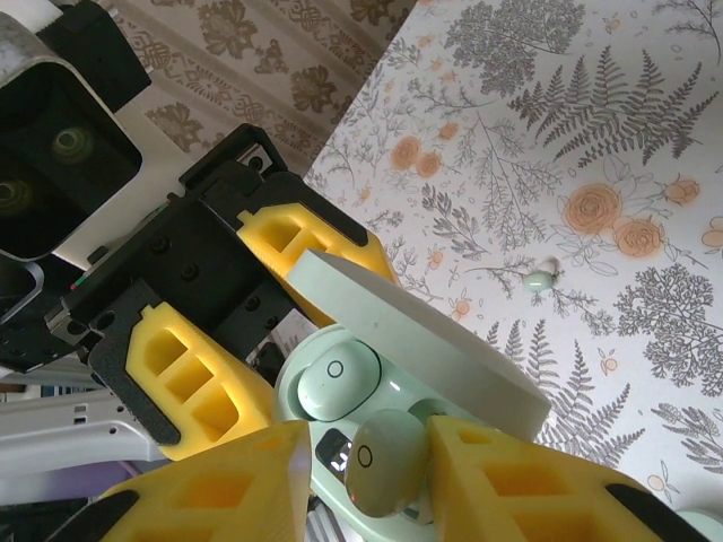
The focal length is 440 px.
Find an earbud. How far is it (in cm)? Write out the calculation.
Pixel: (390, 446)
Edges: (376, 517), (398, 410)
Apparent size = sqrt((398 - 376)**2 + (517 - 410)**2) = 109 px
Real size ~ 1.9 cm
Distance = focal length * real size / apparent size = 440 * 1.9 / 109 = 7.7 cm
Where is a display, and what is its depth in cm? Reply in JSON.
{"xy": [332, 448], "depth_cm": 10.0}
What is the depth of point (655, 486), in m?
0.265
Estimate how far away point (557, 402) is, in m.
0.315
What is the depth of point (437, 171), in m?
0.450
